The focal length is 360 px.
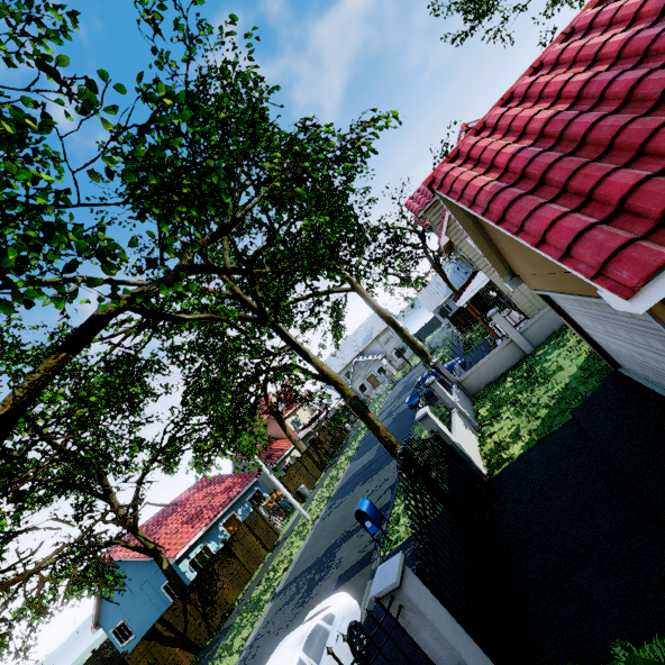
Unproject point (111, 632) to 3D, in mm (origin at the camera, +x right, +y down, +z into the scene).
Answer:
(-15644, 21396, 25758)

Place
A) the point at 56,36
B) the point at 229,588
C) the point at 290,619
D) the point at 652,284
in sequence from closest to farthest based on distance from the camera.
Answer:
the point at 652,284
the point at 56,36
the point at 290,619
the point at 229,588

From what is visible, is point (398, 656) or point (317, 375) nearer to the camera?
point (398, 656)

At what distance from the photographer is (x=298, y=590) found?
45.5 ft

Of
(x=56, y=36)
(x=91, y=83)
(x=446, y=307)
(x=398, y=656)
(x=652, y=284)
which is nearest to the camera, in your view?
(x=652, y=284)

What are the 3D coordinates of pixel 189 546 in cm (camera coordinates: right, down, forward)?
(-925, 1391, 2343)

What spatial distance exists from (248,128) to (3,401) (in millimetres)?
6339

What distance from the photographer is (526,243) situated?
13.2 feet

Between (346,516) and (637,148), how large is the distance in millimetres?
17108

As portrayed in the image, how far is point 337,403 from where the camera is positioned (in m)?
52.1

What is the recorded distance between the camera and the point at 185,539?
78.3 ft

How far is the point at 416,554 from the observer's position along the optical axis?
509 cm

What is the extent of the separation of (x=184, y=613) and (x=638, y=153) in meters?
22.6

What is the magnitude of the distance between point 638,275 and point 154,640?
21.3 m

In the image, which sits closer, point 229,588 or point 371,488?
point 371,488

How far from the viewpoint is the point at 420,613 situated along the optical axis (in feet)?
13.6

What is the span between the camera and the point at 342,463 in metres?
28.5

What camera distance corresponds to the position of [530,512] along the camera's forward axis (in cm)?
710

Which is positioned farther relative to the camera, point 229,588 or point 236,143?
point 229,588

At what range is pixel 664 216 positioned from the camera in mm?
2878

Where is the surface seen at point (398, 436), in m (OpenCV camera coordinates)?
(4.07, 6.40, 21.87)

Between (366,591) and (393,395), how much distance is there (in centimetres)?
2887

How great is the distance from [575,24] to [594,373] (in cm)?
784
